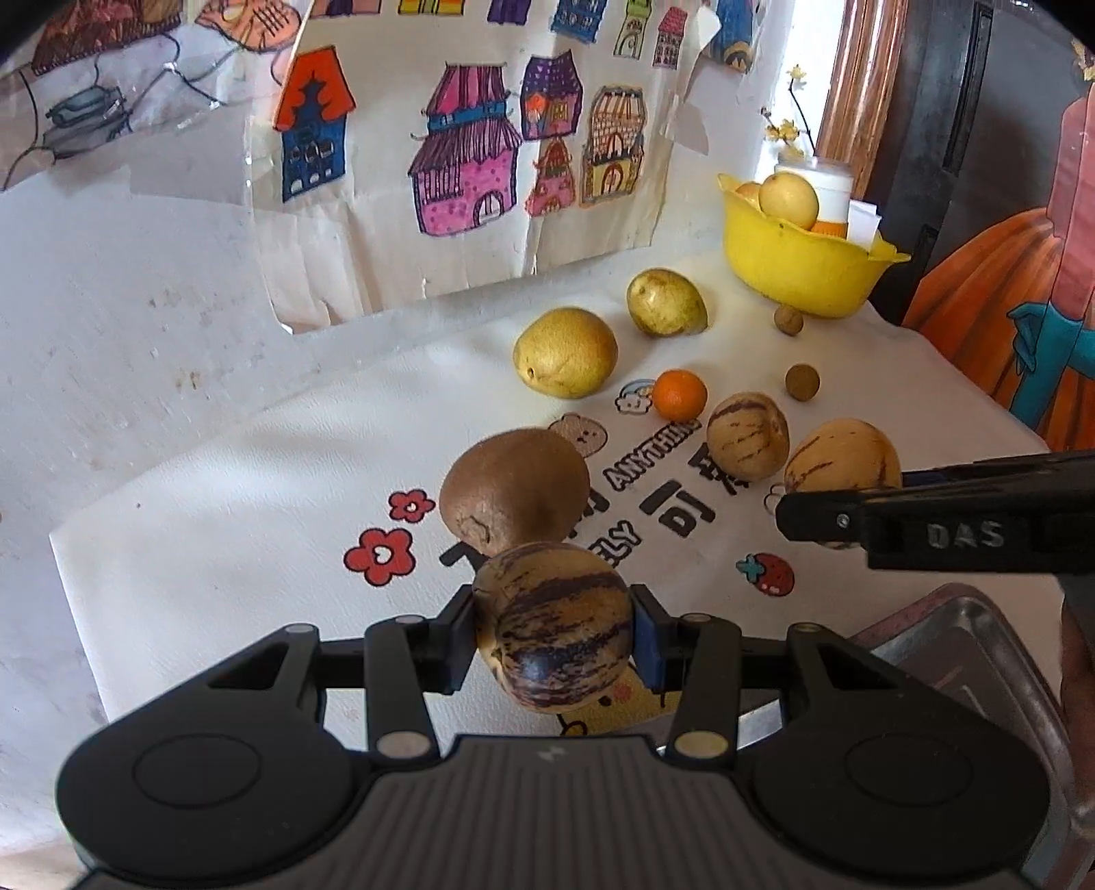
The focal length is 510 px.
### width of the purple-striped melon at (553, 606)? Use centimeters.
3.9

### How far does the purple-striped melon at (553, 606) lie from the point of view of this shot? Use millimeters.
118

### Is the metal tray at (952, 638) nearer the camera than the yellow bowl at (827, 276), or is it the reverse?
metal tray

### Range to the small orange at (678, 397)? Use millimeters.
291

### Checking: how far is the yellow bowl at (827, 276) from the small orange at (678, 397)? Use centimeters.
25.7

